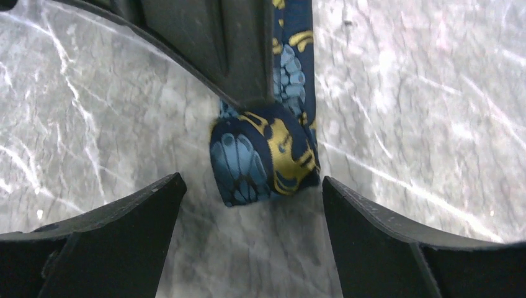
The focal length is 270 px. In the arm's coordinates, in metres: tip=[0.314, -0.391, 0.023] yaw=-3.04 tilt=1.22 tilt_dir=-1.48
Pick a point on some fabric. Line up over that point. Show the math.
Fabric: at (263, 144)
Going straight down, the gripper lands at: (251, 182)
Gap right in the picture ≈ 0.006 m
Gap up in the picture ≈ 0.011 m
Picture right, in the arm's axes = (cos(yaw), sin(yaw)) = (cos(-3.04), sin(-3.04)) = (-0.995, -0.101)
Picture up, in the arm's axes = (-sin(yaw), cos(yaw)) = (0.101, -0.995)
Move = gap right * picture right + gap up * picture up = 0.006 * (-0.995, -0.101) + 0.011 * (0.101, -0.995) = (-0.005, -0.012) m
New position = tip + move = (0.314, -0.391) + (-0.005, -0.012) = (0.309, -0.403) m
Length of the move = sqrt((-0.005)^2 + (-0.012)^2) = 0.013 m
Already lined up (within 0.02 m)? 0.013 < 0.02, so yes
